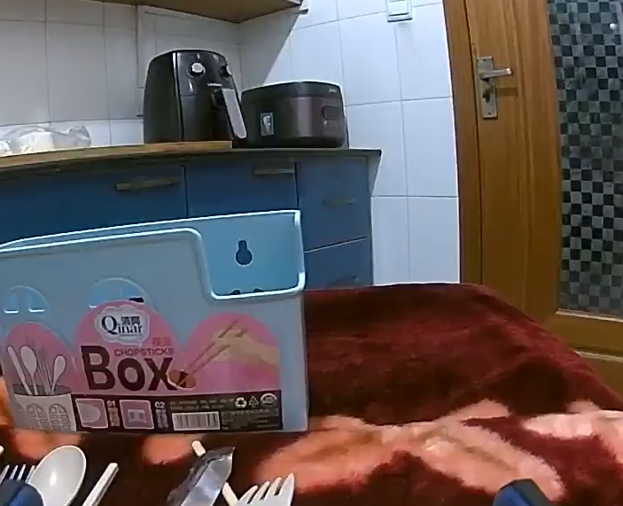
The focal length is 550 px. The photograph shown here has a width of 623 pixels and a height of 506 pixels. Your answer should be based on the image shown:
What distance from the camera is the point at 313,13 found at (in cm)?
172.4

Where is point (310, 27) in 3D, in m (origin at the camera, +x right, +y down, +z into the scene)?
(0.009, -0.771, 1.741)

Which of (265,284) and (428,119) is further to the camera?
(428,119)

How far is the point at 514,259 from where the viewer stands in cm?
149.3

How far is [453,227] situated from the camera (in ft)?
5.218

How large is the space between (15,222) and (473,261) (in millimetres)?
1229

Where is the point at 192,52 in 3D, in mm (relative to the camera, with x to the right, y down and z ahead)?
(-298, -532, 1337)

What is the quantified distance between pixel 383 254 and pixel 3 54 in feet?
4.170

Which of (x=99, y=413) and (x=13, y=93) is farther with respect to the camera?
(x=13, y=93)

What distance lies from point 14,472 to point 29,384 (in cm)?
7.6

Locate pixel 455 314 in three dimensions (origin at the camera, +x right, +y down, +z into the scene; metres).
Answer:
(0.126, 0.051, 0.459)

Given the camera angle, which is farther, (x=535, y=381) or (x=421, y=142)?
(x=421, y=142)

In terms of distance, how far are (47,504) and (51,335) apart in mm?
109

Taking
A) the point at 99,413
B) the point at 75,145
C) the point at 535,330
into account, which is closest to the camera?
the point at 99,413

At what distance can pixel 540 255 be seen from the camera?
4.767 ft

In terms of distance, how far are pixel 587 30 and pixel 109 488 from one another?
1.539 metres

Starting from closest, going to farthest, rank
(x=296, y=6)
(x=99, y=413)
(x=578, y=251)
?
(x=99, y=413) → (x=578, y=251) → (x=296, y=6)

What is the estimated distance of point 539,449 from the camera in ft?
0.774

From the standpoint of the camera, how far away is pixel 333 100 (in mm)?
1593

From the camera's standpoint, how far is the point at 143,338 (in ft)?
0.895

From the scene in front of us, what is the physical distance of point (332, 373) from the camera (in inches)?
14.07

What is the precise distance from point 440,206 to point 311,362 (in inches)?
51.43

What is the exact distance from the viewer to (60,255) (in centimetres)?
27.1
